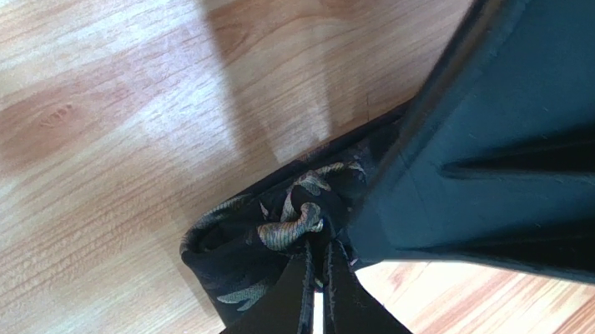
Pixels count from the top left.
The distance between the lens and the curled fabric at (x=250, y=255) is 144 millimeters.
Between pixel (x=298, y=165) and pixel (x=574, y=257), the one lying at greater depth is pixel (x=298, y=165).
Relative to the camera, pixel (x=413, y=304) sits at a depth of 207 millimeters.
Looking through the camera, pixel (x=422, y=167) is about 117 millimeters away.
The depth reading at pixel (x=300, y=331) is 85 millimeters.
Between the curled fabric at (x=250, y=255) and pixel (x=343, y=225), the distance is 26 millimeters.
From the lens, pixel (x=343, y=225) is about 145 millimeters away.
